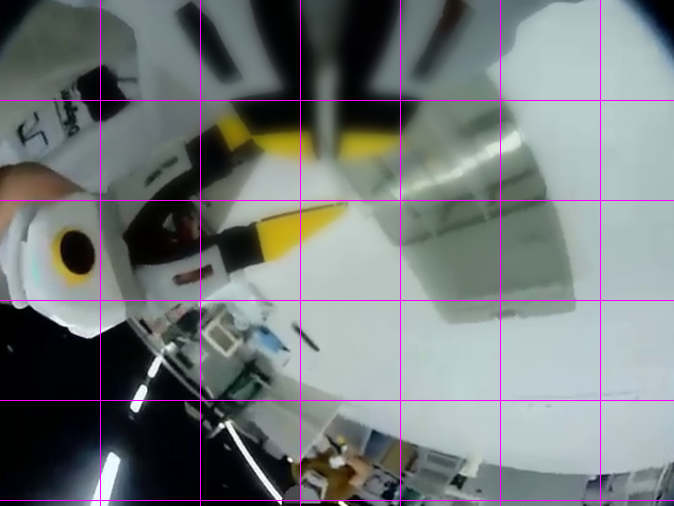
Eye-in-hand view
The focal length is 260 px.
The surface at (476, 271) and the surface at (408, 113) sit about 0.237 meters from each other.
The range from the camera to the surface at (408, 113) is 0.072 meters.
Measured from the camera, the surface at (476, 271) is 0.259 meters away.
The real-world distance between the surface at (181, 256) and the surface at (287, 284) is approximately 0.483 meters.
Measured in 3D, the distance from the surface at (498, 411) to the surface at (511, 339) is 0.261 meters.
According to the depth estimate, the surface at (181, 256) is 0.127 meters from the camera.
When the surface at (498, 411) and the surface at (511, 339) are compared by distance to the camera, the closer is the surface at (511, 339).
